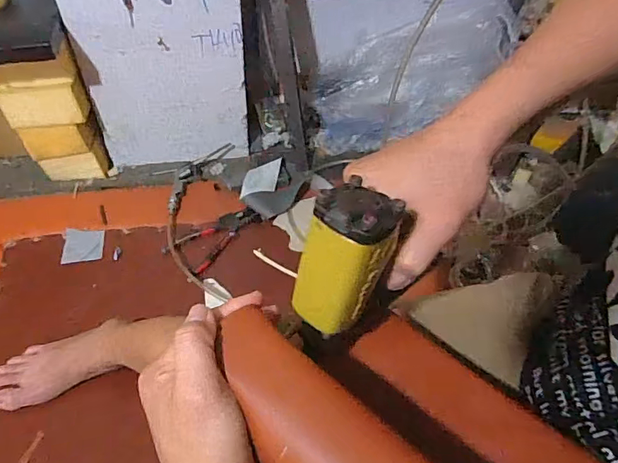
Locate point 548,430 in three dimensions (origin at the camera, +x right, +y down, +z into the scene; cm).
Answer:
(16.3, 13.7, 33.8)

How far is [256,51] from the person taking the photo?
1.069 metres

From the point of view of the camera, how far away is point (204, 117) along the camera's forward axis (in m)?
1.007

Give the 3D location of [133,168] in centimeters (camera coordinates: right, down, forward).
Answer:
(-39.9, -14.3, 103.8)

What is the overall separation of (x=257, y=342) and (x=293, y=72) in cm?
93.9

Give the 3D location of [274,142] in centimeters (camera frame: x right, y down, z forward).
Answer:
(-8.2, -20.9, 110.9)

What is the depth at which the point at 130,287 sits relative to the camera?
2.786 feet

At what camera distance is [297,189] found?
3.277ft

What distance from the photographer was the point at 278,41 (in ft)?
3.521

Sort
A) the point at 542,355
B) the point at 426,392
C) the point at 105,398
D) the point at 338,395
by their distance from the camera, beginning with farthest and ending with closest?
the point at 105,398 > the point at 542,355 > the point at 426,392 > the point at 338,395

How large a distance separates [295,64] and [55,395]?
33.44 inches

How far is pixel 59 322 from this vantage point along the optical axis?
779 millimetres

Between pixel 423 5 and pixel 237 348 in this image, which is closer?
pixel 237 348

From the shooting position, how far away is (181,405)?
0.862 feet

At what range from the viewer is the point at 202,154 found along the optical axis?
105.8cm

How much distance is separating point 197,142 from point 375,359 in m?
0.796

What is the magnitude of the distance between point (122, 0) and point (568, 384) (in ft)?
2.763

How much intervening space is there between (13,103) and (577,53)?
0.919 m

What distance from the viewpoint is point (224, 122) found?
1.024 metres

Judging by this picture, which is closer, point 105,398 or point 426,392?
point 426,392

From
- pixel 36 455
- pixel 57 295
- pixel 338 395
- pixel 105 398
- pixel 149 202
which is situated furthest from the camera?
pixel 149 202

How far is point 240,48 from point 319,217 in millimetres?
734

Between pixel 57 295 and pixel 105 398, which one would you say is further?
pixel 57 295
